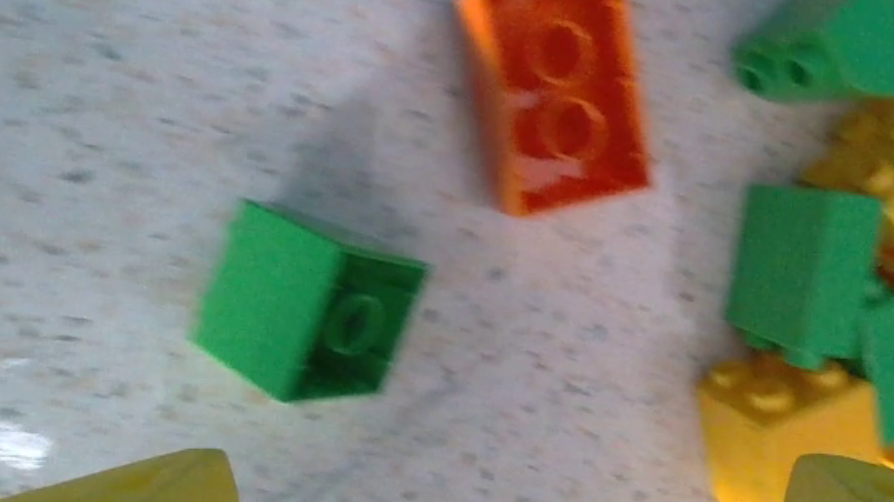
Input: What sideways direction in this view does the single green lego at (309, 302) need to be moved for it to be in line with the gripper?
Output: right
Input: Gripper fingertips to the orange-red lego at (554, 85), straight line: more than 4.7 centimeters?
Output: yes
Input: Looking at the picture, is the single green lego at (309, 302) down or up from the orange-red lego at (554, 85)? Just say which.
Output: down
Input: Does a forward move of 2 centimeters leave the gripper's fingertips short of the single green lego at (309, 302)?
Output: yes
